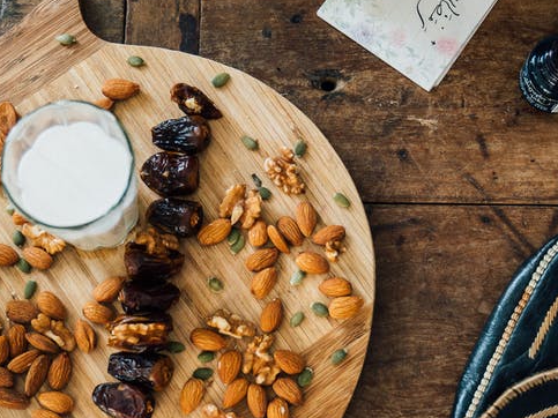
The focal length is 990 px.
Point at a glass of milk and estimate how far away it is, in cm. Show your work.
Pixel: (73, 173)
Opposite edges: (31, 112), (119, 244)
Size in the image = √((119 - 31)² + (244 - 112)²) = 159 px
True size ≈ 8.9 cm
Distance = focal length × true size / size in the image = 990 × 8.9 / 159 = 55.4 cm
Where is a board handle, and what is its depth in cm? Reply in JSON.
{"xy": [10, 62], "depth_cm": 60.8}
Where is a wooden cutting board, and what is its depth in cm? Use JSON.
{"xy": [75, 274], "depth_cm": 59.0}
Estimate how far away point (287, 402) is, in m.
0.580
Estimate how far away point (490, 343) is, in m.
0.601
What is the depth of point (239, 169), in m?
0.595
